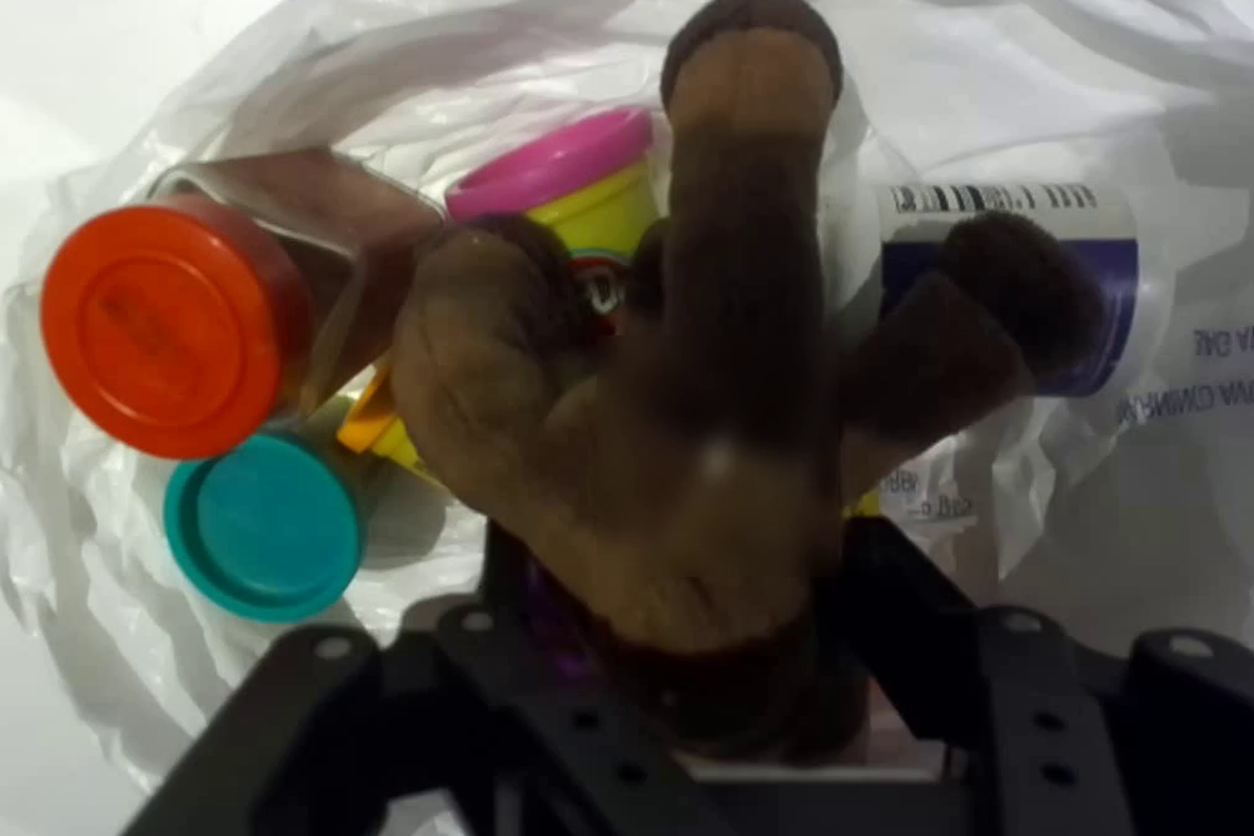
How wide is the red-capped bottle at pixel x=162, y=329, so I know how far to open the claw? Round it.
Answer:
About 5cm.
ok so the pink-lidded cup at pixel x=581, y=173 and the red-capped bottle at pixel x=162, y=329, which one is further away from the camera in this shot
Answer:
The pink-lidded cup.
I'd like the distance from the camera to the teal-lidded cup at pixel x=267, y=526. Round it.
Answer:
About 22cm.
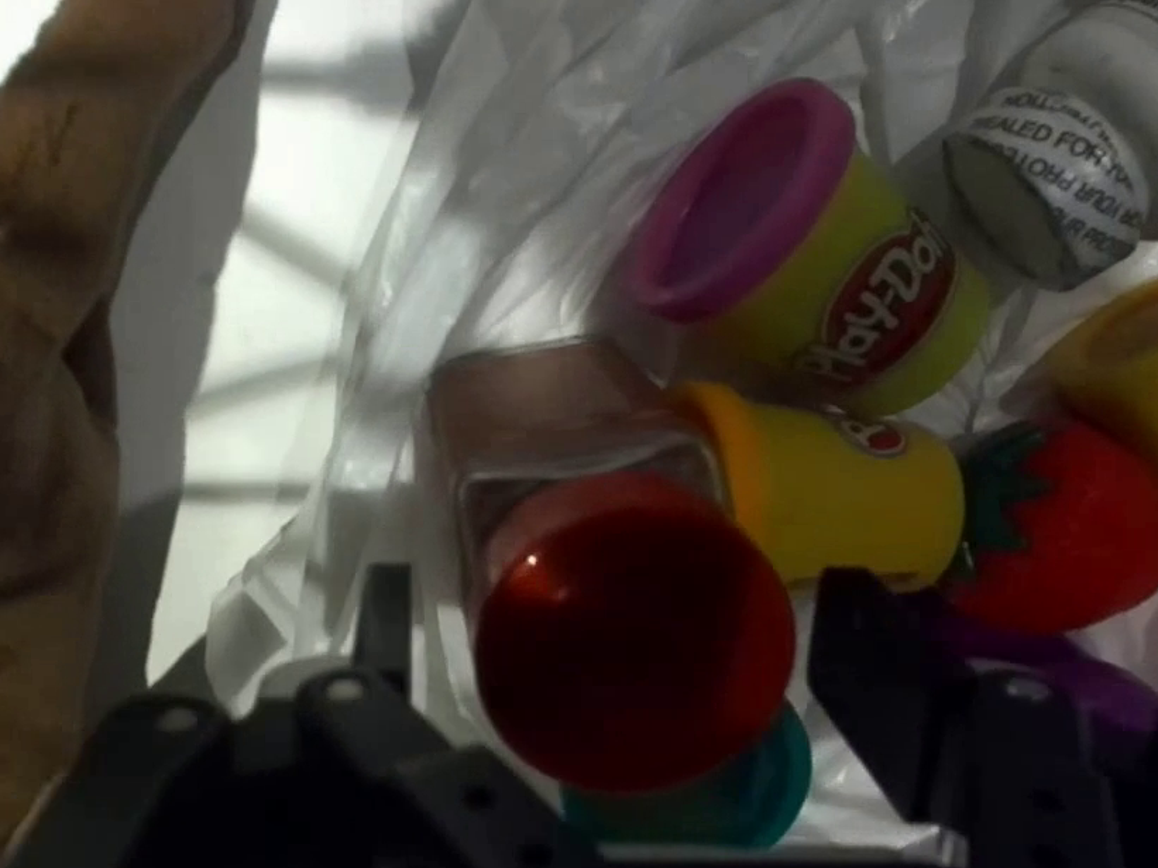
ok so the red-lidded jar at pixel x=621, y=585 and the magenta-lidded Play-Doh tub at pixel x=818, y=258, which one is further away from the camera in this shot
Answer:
The magenta-lidded Play-Doh tub.
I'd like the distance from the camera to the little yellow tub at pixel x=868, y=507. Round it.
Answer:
About 20cm.
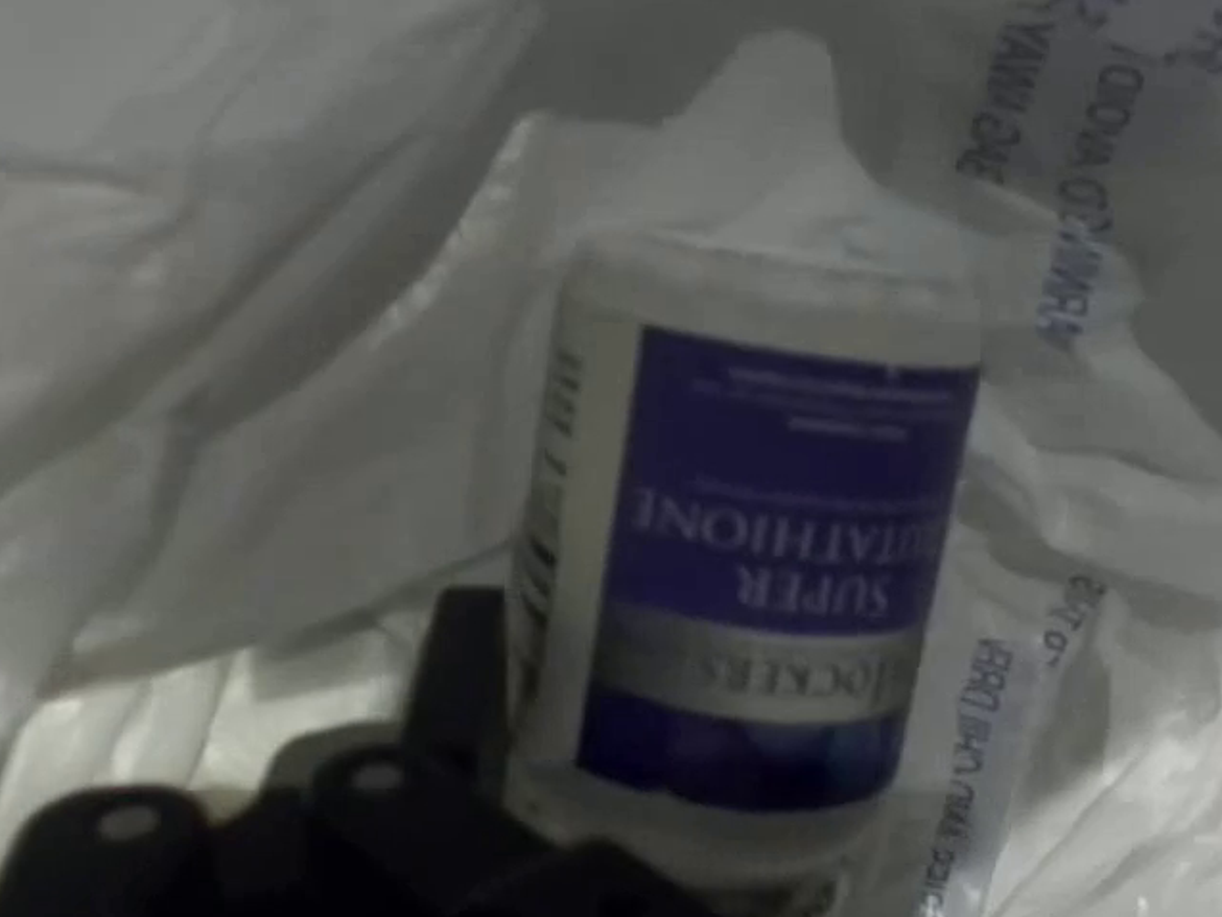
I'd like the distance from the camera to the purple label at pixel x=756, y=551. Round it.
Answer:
About 14cm.
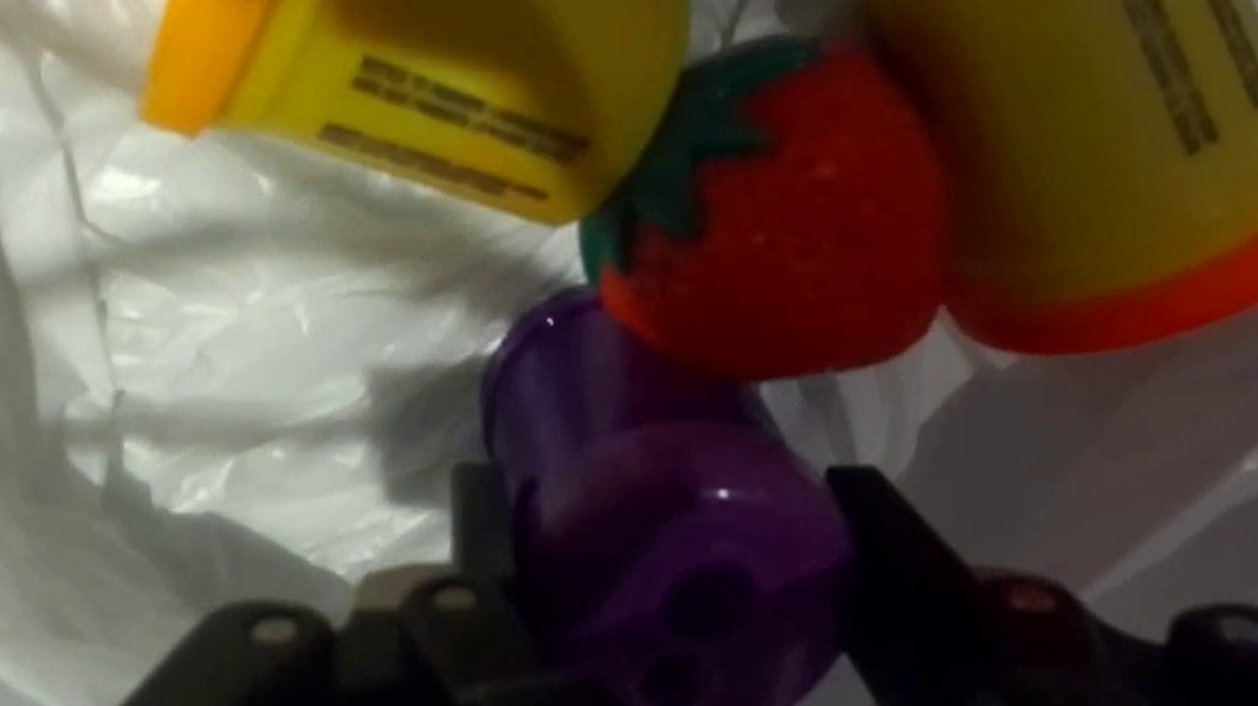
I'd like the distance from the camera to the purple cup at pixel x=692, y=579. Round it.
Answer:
About 14cm.
